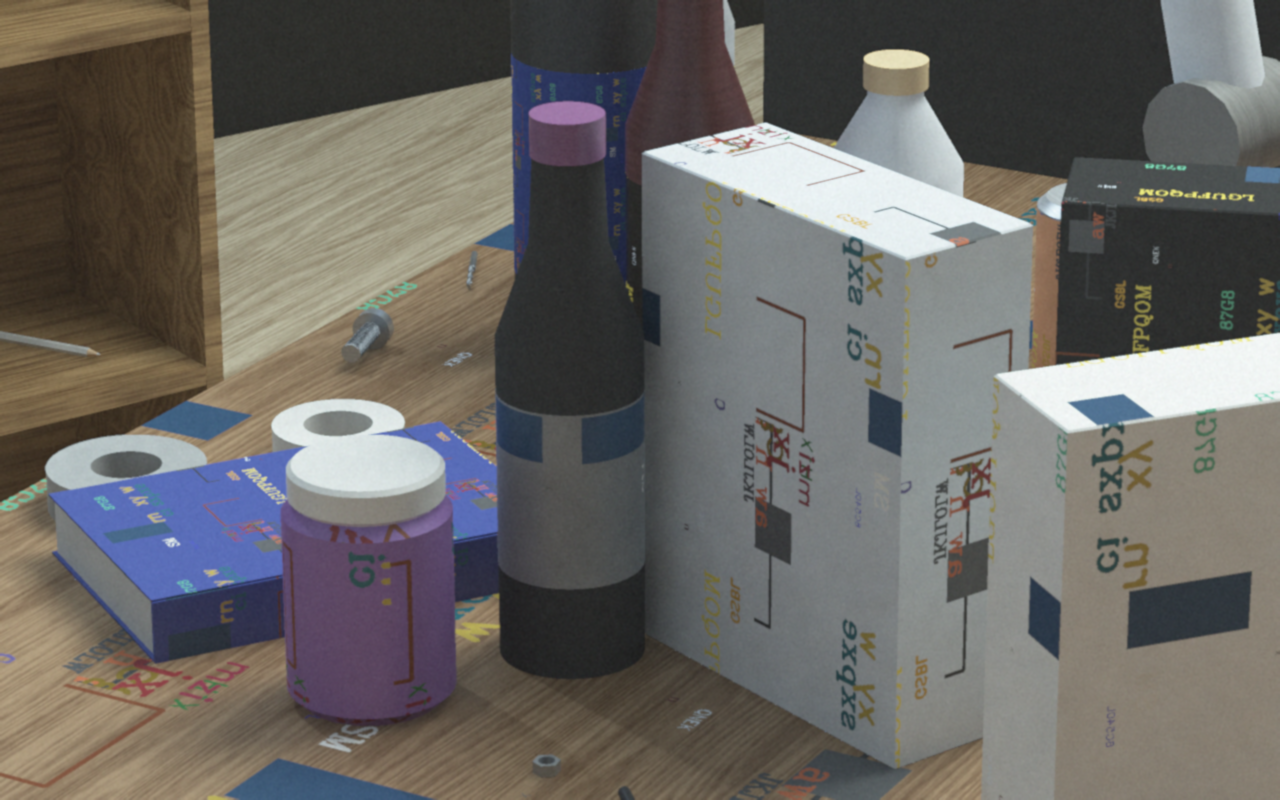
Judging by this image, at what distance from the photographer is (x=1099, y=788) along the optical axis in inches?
58.08

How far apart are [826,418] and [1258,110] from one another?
454 millimetres

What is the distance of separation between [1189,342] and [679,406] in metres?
0.230

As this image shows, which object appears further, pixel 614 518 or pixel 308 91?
pixel 308 91

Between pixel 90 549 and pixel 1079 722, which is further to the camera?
pixel 90 549

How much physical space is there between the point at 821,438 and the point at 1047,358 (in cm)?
27.4

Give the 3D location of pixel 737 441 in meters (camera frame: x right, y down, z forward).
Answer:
(0.039, 0.016, 1.652)

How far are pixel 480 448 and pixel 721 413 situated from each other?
0.292 m

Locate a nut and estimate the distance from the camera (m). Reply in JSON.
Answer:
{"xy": [546, 766], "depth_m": 1.611}

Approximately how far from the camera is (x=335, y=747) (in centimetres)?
163.8

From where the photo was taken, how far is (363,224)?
445.9 cm

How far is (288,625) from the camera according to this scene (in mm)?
1656

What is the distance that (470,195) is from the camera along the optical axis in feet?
14.922

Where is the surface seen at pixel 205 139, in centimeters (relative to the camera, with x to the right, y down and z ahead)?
(-32.9, -19.7, 316.4)

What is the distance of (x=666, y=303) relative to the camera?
5.477ft

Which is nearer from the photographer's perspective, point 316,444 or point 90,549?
point 316,444

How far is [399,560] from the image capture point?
162.6cm

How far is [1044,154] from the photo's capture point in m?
2.404
